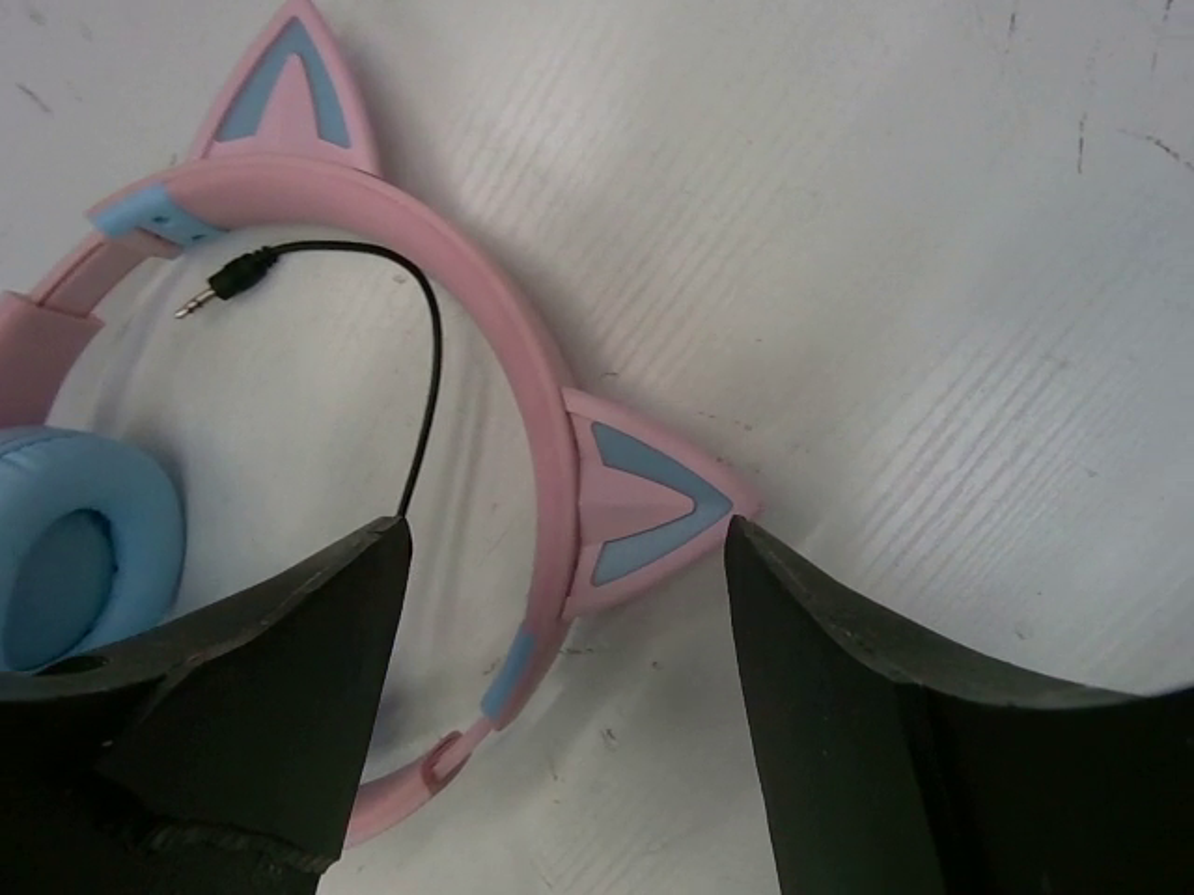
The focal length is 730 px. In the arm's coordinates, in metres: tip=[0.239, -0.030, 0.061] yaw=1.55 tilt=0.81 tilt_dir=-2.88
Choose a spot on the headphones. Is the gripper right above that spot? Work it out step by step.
Headphones: pixel (631, 502)
Going straight down, the gripper lands at: (605, 513)
Offset right in the picture ≈ 0.007 m
Offset up in the picture ≈ 0.003 m
Picture right, in the arm's axes = (cos(yaw), sin(yaw)) = (cos(1.55), sin(1.55)) = (0.021, 1.000)
Picture up, in the arm's axes = (-sin(yaw), cos(yaw)) = (-1.000, 0.021)
Move = offset right × picture right + offset up × picture up = 0.007 × (0.021, 1.000) + 0.003 × (-1.000, 0.021) = (-0.003, 0.007) m
Target = tip + move = (0.239, -0.030) + (-0.003, 0.007) = (0.236, -0.023) m
Distance to move = √((-0.003)² + 0.007²) = 0.008 m
Lined up (within 0.02 m)? 0.008 < 0.02, so yes
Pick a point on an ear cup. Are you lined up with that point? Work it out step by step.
Ear cup: pixel (94, 545)
Going straight down, the gripper lands at: (605, 513)
Offset right in the picture ≈ -0.152 m
Offset up in the picture ≈ -0.017 m
Picture right, in the arm's axes = (cos(yaw), sin(yaw)) = (cos(1.55), sin(1.55)) = (0.021, 1.000)
Picture up, in the arm's axes = (-sin(yaw), cos(yaw)) = (-1.000, 0.021)
Move = offset right × picture right + offset up × picture up = -0.152 × (0.021, 1.000) + (-0.017) × (-1.000, 0.021) = (0.014, -0.152) m
Target = tip + move = (0.239, -0.030) + (0.014, -0.152) = (0.253, -0.182) m
Distance to move = √(0.014² + (-0.152)²) = 0.153 m
Lined up (within 0.02 m)? 0.153 ≥ 0.02, so no
